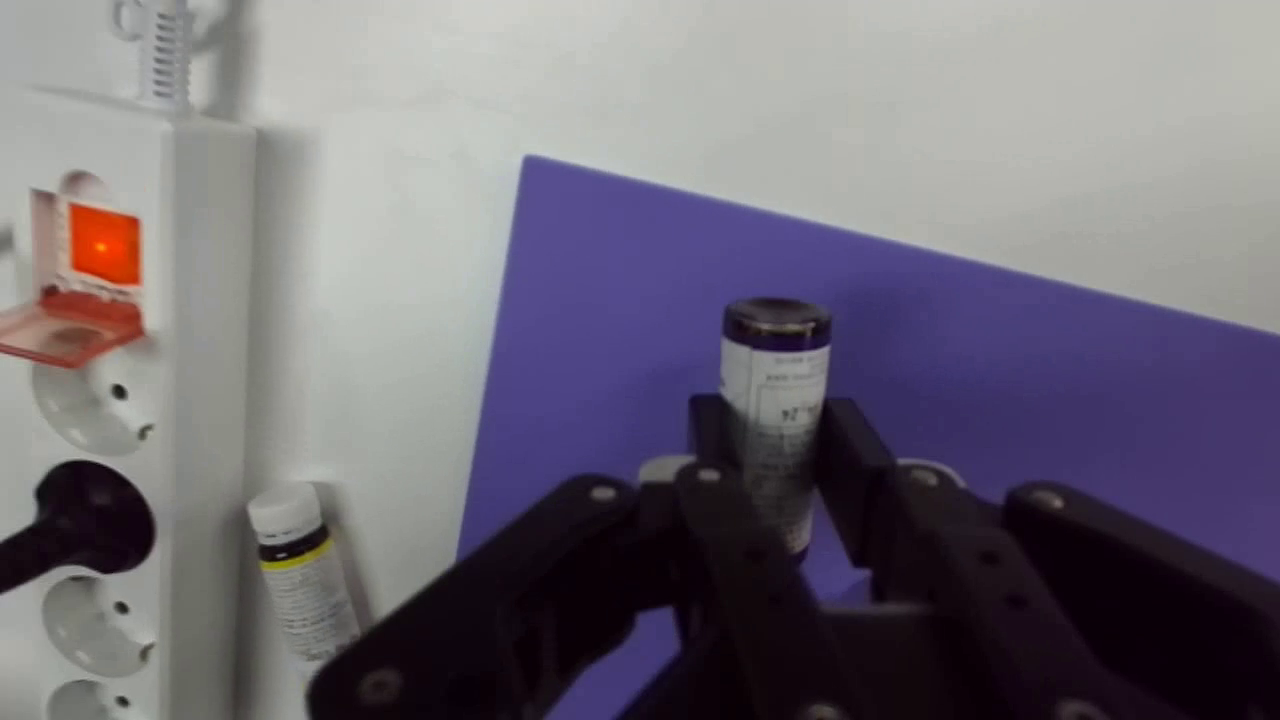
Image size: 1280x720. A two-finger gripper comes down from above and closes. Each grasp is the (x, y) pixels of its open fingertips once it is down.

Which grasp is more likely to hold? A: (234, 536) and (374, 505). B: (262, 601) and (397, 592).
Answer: B

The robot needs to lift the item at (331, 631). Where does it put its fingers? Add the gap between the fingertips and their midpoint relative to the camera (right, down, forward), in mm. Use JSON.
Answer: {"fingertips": [[271, 468], [358, 642]], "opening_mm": 74, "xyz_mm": [-120, 71, 267]}

